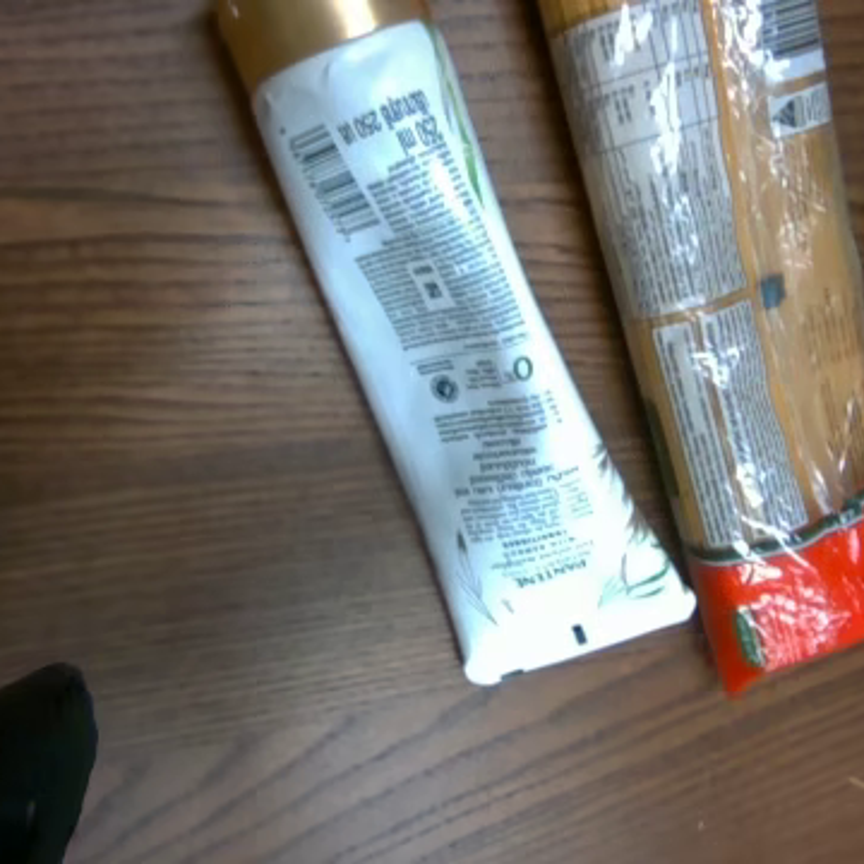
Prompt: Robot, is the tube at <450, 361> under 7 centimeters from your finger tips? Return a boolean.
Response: false

